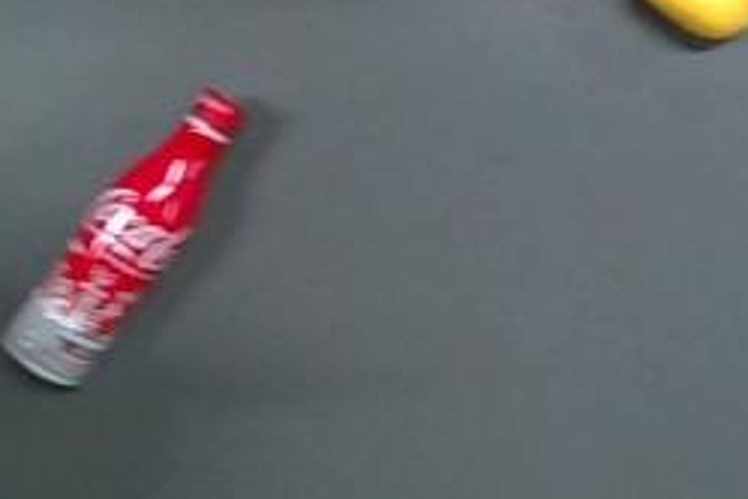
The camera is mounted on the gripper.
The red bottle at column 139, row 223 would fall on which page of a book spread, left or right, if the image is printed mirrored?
right
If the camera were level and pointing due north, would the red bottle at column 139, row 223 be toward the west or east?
west
